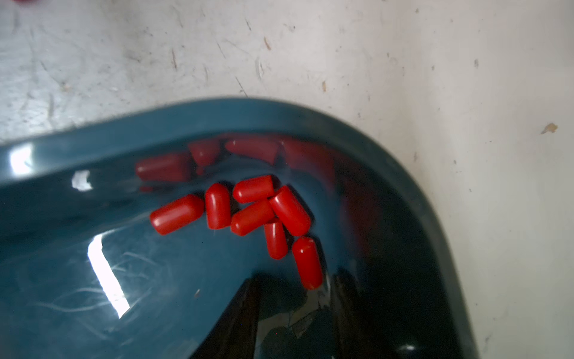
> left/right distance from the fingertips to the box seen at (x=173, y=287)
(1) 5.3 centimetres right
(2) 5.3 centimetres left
2
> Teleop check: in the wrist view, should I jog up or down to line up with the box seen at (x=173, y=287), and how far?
0.6 centimetres up
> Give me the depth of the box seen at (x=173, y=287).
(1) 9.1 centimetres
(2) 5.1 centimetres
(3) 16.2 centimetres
1
